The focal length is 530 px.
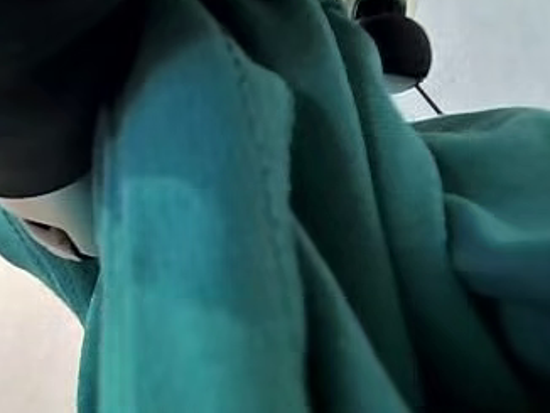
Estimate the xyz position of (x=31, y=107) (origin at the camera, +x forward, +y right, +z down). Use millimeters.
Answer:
(59, -28, -11)

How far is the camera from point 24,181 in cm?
6.8

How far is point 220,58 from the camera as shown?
0.06 metres

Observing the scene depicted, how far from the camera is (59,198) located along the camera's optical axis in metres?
0.07

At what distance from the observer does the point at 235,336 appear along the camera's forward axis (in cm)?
5.4

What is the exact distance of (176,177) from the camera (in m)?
0.06

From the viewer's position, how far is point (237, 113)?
60 mm

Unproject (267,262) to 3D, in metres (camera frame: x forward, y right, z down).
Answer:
(0.057, -0.001, 0.006)

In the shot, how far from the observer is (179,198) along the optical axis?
0.184ft

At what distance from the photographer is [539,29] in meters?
0.53

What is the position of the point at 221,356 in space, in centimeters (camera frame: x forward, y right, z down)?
(5.3, -0.5, 1.5)

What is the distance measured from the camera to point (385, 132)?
79 millimetres
